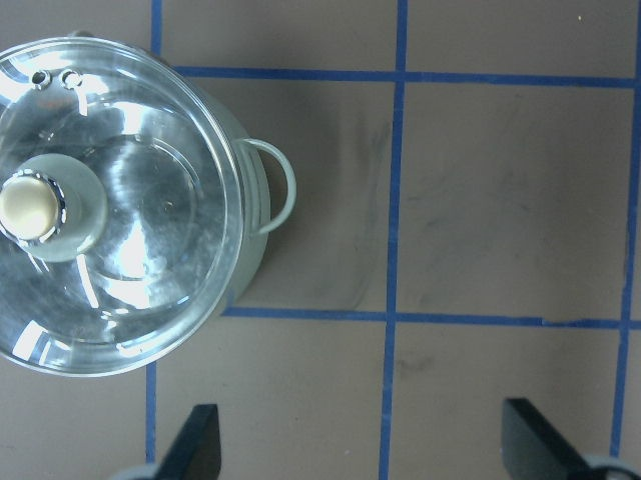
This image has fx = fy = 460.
Quick one: fingertip distance to the pot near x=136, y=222 in centimetres? Tell me briefly.

The pot is 31.6cm away.

